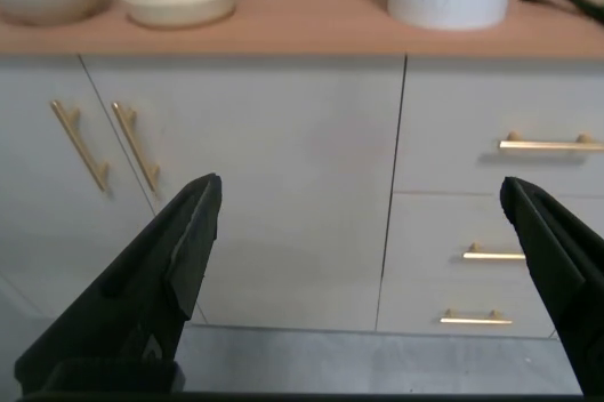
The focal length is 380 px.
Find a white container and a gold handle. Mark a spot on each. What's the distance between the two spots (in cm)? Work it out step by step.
White container: pixel (437, 9), depth ≈ 40.0 cm
Gold handle: pixel (67, 117), depth ≈ 48.0 cm
Gap in the image plane ≈ 46.6 cm
Depth gap = 48.0 − 40.0 = 8.0 cm
Distance = √(gap in the image plane² + depth gap²) = √(46.6² + 8.0²) = 47.3 cm
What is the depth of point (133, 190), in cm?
58.5
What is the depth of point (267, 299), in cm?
81.6
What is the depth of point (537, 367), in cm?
87.1
